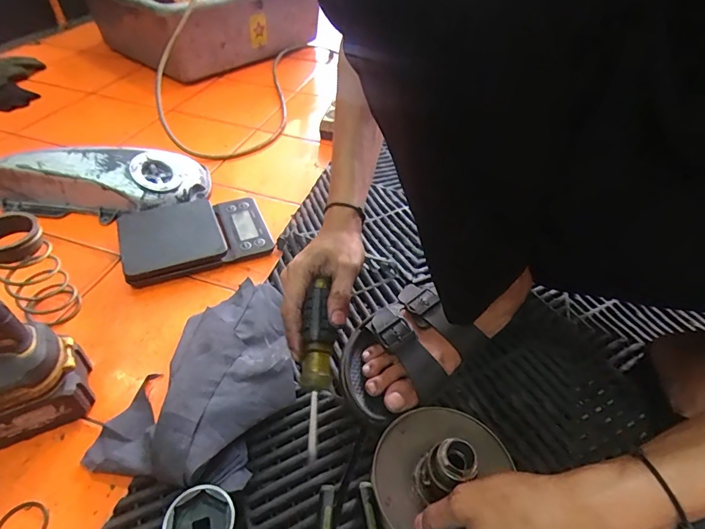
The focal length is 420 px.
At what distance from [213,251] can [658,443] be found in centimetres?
49.4

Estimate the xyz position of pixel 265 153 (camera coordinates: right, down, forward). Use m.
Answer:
(-0.163, -0.209, 0.787)

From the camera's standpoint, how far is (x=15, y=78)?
2.899 ft

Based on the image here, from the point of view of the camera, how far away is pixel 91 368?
0.451 m

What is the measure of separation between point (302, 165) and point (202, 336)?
408 millimetres

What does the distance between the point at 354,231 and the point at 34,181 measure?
489 mm

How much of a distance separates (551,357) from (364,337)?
23.1 cm

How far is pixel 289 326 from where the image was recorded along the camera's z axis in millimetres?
382

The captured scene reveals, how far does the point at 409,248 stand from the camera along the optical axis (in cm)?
61.7

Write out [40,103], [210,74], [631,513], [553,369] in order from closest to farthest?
[631,513], [553,369], [40,103], [210,74]

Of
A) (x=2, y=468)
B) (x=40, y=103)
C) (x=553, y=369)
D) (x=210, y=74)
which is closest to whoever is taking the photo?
(x=2, y=468)

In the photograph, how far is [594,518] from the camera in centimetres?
22.6

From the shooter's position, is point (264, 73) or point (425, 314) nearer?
point (425, 314)

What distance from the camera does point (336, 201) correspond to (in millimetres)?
453

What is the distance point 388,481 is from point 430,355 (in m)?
0.128

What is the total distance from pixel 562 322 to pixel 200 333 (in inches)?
17.49

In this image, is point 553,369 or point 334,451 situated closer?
point 334,451

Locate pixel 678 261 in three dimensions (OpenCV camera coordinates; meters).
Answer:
(0.399, -0.004, 0.508)

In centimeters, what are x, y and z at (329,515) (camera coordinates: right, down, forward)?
(-1.9, 21.1, 35.2)

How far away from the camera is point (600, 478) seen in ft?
0.764

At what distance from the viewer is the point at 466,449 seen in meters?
0.336

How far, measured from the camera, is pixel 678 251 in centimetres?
50.9
